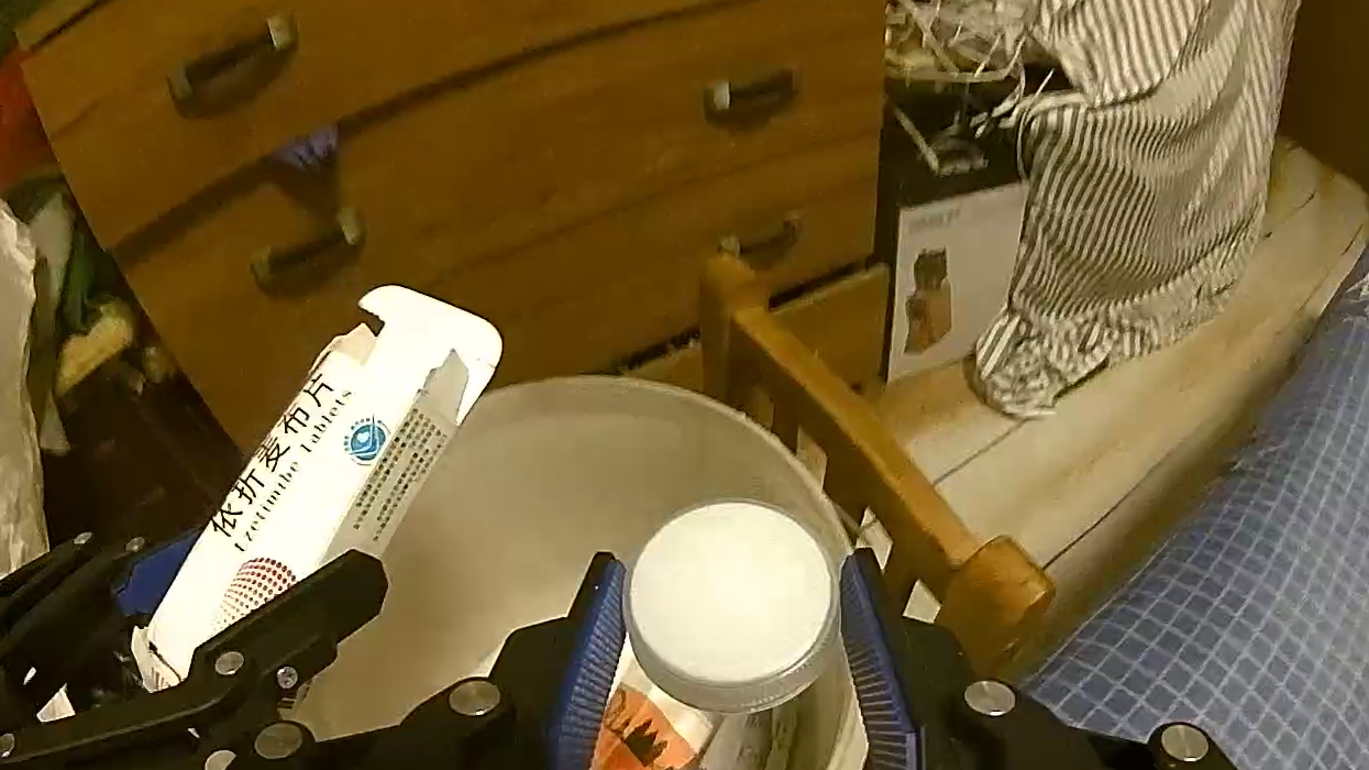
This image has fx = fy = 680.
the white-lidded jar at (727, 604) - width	36 millimeters.
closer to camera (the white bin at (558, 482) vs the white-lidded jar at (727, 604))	The white-lidded jar.
